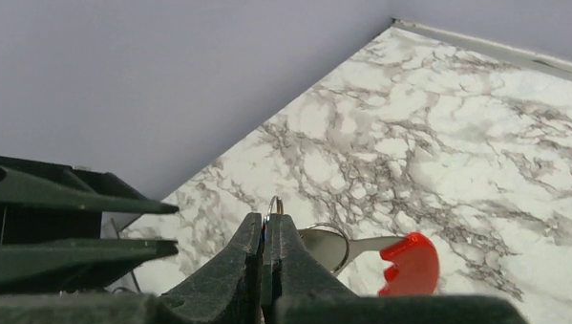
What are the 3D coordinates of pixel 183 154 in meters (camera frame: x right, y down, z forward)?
(-0.203, -0.015, 0.823)

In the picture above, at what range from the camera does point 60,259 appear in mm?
175

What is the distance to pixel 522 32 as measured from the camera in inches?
26.44

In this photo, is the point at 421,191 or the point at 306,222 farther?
the point at 306,222

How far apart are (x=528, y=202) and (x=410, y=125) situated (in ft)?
0.727

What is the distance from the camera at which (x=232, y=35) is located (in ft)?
2.524

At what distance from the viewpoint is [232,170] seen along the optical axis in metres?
0.773

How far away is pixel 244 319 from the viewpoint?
0.245ft

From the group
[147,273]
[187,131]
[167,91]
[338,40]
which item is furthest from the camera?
[338,40]

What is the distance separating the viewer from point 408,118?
690 mm

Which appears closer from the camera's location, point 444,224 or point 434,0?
point 444,224

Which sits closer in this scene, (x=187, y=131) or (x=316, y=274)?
(x=316, y=274)

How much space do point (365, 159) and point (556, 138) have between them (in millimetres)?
264

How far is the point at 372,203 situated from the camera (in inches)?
23.64

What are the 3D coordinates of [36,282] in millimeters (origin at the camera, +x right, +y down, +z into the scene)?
(-112, 54, 184)

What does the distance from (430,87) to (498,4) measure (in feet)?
0.548

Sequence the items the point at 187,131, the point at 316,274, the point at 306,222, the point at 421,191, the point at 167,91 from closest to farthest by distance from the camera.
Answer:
the point at 316,274
the point at 421,191
the point at 306,222
the point at 167,91
the point at 187,131

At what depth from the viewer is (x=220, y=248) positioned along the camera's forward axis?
2.144ft

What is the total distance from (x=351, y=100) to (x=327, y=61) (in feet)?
0.548

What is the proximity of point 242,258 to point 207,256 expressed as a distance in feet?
1.895

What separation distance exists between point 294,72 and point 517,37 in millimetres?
411

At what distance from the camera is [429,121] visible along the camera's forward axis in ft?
2.180

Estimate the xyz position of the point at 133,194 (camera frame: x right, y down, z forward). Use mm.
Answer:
(-78, 17, 210)
